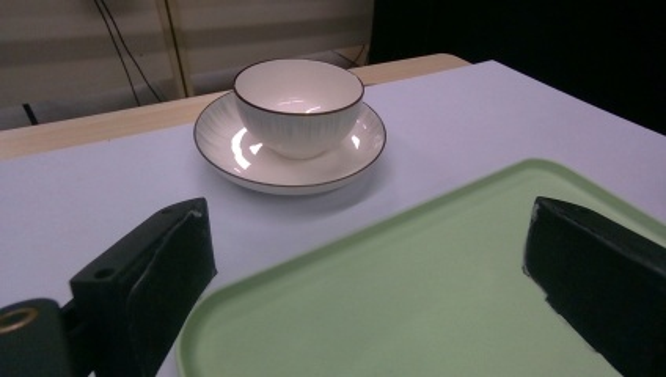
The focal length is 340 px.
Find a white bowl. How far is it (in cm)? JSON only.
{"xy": [299, 95], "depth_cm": 34.7}
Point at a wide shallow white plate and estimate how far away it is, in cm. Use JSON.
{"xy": [255, 168], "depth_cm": 31.6}
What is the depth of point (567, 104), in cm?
48.8
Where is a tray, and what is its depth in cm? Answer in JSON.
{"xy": [412, 300], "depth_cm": 22.9}
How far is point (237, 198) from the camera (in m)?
0.292
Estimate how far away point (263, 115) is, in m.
0.266
